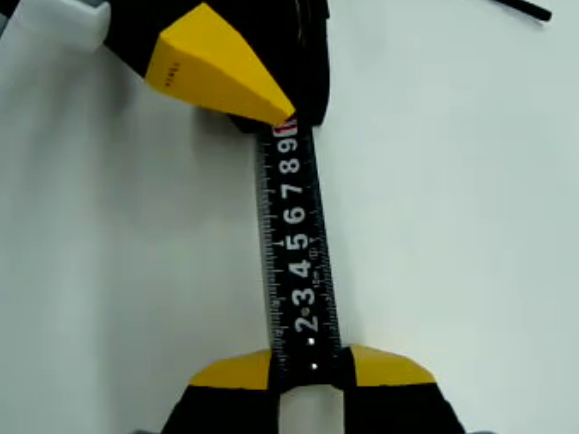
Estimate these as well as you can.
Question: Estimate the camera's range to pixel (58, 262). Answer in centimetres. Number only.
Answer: 15.0

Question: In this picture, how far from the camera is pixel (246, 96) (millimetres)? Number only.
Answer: 103

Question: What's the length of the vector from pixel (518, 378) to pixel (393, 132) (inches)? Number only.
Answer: 4.6

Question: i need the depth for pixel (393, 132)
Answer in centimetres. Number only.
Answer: 14.6

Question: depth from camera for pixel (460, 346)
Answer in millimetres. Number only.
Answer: 121

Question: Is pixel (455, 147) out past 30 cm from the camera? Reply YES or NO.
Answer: NO

